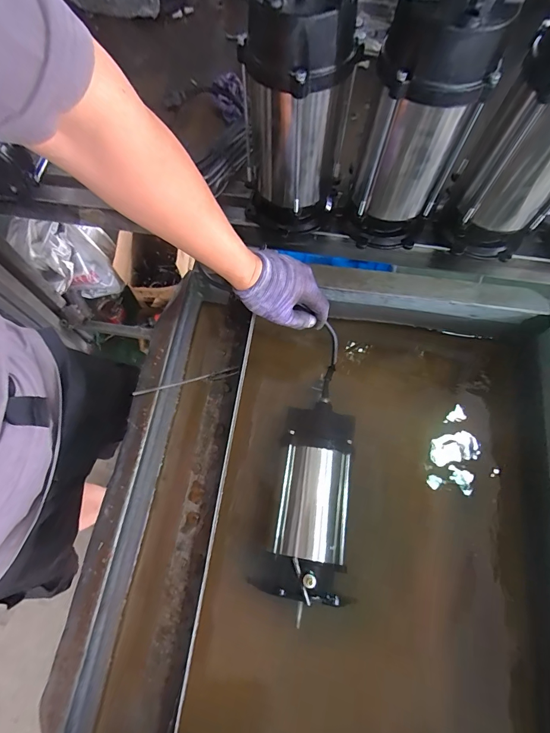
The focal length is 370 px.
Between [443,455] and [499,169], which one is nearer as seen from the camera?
[499,169]

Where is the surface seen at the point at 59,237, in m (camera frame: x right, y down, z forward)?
(-0.723, -0.430, 1.219)

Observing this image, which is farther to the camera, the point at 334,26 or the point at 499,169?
the point at 499,169

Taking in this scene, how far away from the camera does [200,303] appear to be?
0.674 meters

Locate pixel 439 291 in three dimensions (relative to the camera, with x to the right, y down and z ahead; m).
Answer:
(0.250, -0.114, 0.572)

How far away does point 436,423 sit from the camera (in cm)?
62.8

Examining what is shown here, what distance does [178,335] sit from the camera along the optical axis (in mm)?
576

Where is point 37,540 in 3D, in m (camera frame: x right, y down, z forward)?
(-0.323, 0.236, 0.484)

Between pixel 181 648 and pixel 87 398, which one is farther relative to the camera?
pixel 87 398

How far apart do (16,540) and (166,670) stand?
0.744 ft

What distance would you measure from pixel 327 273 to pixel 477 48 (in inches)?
11.60

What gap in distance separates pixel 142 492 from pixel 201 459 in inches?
4.22

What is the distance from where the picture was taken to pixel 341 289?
1.916ft

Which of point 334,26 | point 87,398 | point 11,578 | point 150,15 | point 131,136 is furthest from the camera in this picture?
point 150,15

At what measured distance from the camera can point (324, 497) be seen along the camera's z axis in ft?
1.833

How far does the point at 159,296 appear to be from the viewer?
141.6 cm

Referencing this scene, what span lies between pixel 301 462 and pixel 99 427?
1.075 feet

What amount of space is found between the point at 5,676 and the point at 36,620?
0.525 ft

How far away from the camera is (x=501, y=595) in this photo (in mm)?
506

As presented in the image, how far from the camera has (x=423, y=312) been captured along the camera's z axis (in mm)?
609

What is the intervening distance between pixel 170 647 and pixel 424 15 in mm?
714

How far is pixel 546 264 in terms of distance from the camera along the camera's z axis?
0.597 meters

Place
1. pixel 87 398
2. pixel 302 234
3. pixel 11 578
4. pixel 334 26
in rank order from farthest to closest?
pixel 302 234 → pixel 87 398 → pixel 11 578 → pixel 334 26
